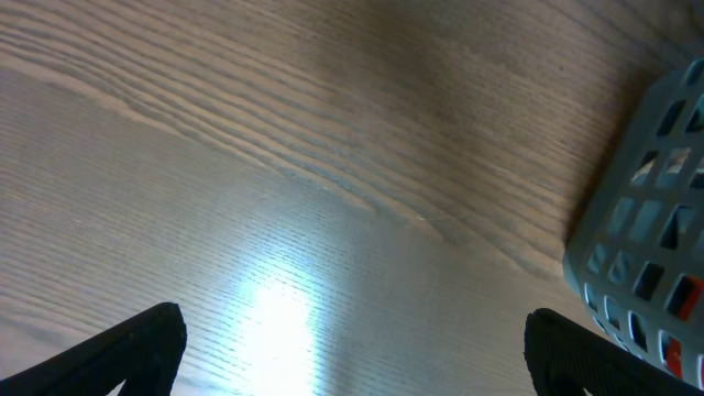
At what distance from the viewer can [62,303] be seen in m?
0.286

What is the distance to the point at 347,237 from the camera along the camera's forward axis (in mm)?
288

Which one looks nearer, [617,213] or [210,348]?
[617,213]

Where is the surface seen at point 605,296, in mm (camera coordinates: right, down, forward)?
(166, 64, 234)

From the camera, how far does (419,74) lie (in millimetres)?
274

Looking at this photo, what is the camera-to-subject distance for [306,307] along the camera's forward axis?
0.294 meters

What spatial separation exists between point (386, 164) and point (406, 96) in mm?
55

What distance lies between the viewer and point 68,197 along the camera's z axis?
275 millimetres

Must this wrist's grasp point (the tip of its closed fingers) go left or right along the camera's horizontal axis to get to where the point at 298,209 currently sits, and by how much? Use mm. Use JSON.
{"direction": "left", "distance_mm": 43}

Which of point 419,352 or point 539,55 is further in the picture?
point 419,352

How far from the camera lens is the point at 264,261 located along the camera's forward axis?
0.288 meters

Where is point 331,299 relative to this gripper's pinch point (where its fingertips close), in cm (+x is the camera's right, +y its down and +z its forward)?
(-1.7, 4.9, 19.9)

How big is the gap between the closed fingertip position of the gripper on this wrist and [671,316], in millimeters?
186

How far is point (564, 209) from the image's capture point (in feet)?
0.960

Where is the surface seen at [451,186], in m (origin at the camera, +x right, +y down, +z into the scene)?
(0.078, -0.010, 0.286)

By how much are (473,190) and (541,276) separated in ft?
0.314

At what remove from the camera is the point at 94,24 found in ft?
0.854

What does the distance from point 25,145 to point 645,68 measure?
1.593 ft

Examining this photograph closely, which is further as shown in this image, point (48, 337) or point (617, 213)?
point (48, 337)

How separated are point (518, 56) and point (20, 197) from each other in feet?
1.319

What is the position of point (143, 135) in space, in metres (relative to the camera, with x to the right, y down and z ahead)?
(-0.161, -0.048, 0.272)

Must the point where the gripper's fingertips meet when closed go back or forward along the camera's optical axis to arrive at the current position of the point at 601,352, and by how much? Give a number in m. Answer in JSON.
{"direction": "back", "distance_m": 0.028}

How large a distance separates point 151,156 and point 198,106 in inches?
2.13

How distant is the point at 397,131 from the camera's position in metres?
0.279

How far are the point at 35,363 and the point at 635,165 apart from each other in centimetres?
48.8
